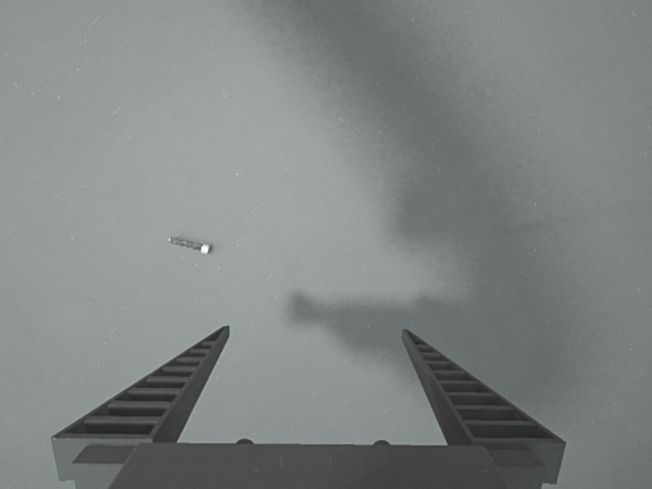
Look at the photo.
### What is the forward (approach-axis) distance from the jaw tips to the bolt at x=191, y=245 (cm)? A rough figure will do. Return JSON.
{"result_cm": 9}

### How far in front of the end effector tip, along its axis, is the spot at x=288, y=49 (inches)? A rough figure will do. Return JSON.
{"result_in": 4}

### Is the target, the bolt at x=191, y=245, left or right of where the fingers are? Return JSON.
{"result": "left"}

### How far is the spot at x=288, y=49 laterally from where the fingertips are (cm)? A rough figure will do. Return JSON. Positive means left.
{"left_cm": 2}

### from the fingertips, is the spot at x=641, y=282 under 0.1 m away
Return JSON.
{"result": false}

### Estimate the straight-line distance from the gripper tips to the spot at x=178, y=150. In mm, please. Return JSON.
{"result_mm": 169}

